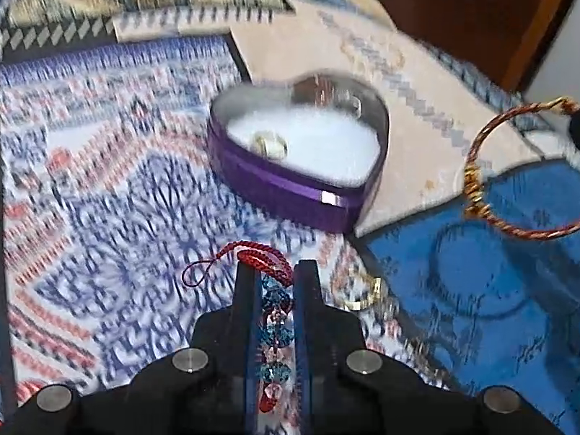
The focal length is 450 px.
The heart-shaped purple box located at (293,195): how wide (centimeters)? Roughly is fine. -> about 9 cm
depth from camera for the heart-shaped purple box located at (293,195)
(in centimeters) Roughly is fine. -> about 21 cm
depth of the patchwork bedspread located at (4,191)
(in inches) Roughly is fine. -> about 8 in
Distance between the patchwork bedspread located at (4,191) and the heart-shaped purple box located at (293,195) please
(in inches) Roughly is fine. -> about 6 in
